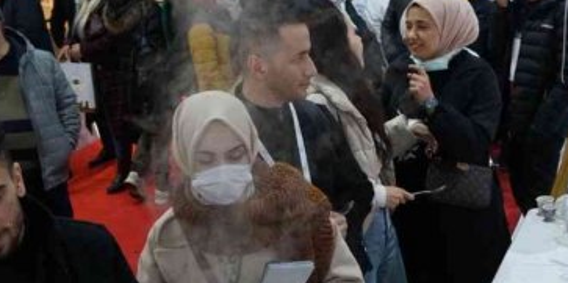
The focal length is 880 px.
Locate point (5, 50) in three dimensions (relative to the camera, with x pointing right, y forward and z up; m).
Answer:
(-1.27, 4.16, 0.41)

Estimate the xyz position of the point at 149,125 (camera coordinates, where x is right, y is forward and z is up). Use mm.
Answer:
(-991, 6627, 110)

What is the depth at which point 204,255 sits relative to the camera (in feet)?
7.08

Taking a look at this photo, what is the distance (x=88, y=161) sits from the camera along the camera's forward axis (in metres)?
7.59

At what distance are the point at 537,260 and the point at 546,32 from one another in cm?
157

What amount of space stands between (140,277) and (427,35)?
1622mm

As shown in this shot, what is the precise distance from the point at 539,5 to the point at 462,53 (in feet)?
3.17

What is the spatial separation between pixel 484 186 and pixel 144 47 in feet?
11.3

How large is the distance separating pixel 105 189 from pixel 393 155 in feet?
12.4

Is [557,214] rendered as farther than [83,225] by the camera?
Yes

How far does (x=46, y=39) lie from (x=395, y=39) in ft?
10.7

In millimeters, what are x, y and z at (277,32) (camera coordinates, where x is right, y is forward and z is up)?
(-16, 2635, 321)

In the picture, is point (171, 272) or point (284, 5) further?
point (284, 5)

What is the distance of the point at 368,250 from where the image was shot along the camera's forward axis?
3.00 meters

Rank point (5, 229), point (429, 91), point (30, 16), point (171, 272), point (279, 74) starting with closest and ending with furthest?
point (5, 229)
point (171, 272)
point (279, 74)
point (429, 91)
point (30, 16)

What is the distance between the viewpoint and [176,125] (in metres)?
2.24

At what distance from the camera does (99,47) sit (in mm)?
6334

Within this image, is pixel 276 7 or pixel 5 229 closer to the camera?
pixel 5 229

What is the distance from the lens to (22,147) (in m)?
4.26

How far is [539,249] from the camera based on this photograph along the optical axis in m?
2.91

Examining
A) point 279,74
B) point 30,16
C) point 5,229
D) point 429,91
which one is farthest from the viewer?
point 30,16

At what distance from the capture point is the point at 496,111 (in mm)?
3315

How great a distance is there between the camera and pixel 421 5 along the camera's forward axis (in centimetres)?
332
